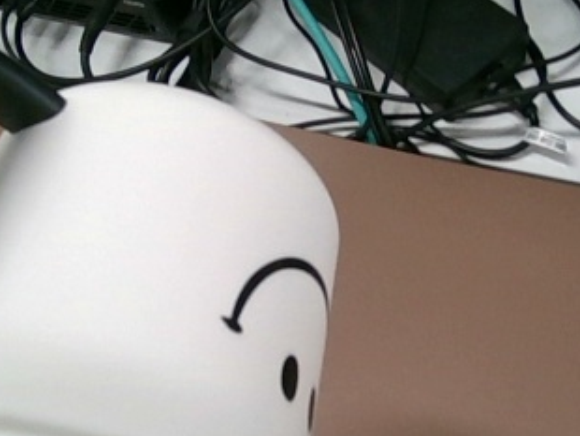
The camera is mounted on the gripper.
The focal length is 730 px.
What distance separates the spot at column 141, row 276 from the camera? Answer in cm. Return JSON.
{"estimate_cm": 13}
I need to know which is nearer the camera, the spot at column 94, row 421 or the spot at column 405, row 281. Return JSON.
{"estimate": "spot at column 94, row 421"}
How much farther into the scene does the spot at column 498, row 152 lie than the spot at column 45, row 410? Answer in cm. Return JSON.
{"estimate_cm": 38}
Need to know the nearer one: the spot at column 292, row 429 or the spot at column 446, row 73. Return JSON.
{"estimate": "spot at column 292, row 429"}
